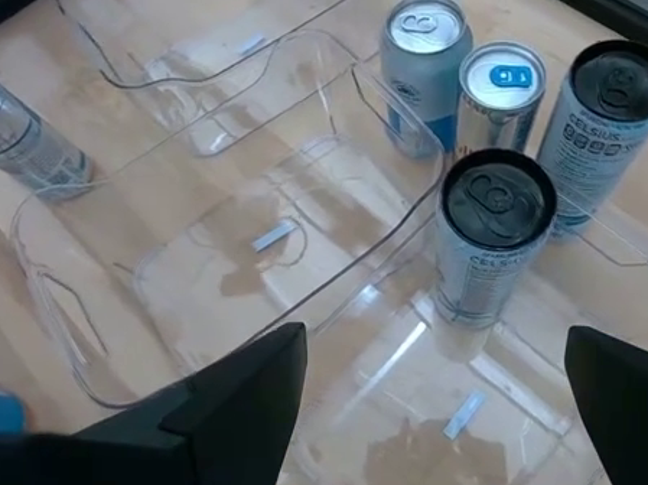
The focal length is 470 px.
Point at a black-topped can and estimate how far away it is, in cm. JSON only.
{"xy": [618, 82], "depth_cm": 24.5}
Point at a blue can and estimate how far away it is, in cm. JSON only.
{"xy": [426, 45], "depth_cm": 30.6}
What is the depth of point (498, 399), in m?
0.337
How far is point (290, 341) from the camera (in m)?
0.094
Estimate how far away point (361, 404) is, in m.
0.343
